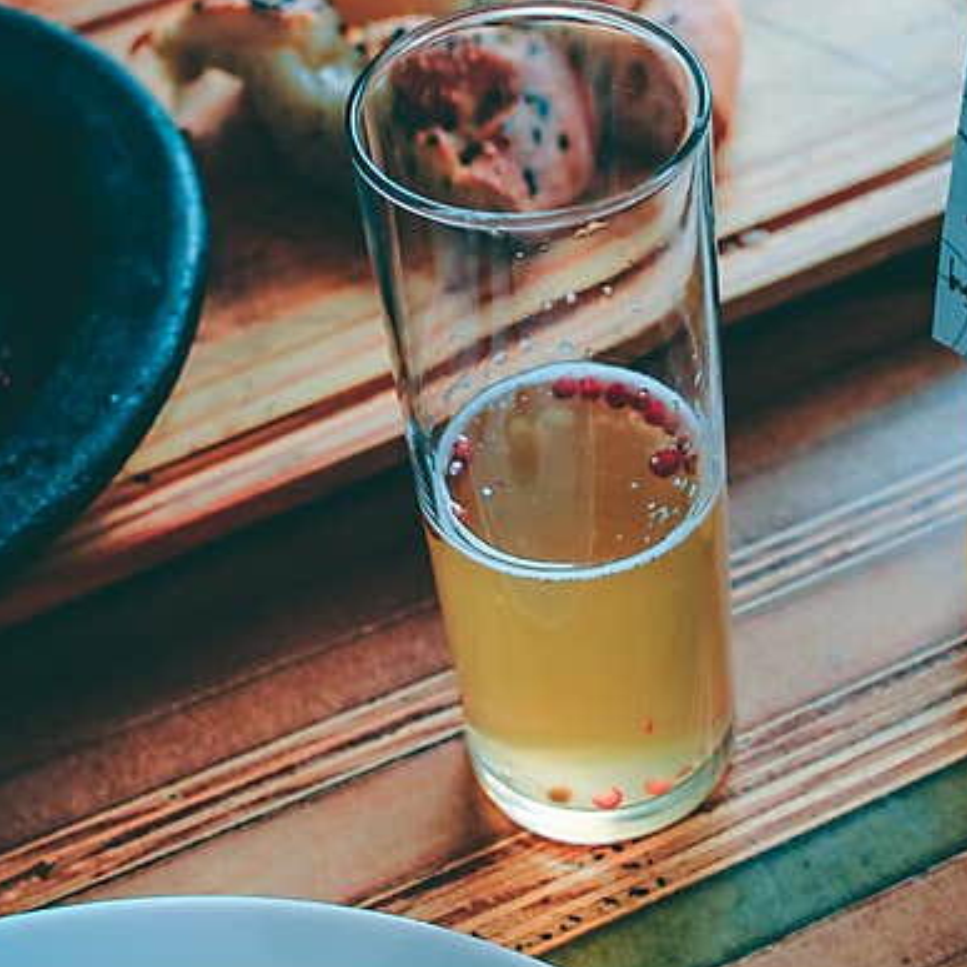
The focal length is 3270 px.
For this image, determine the depth of the white plate located at column 198, row 948.
approximately 52.6 centimetres
distance camera the drinking glass located at column 560, row 398
approximately 56.1 centimetres
Could you estimate how far pixel column 403, row 266 is from the camera?
approximately 53.6 centimetres
I'd like to know the distance between the drinking glass located at column 560, row 398 and the white plate located at column 198, row 948.
approximately 11.1 centimetres
Pixel column 783, row 108 is how far from the camera?
approximately 72.3 centimetres
Camera distance of pixel column 348, row 6?
approximately 73.3 centimetres
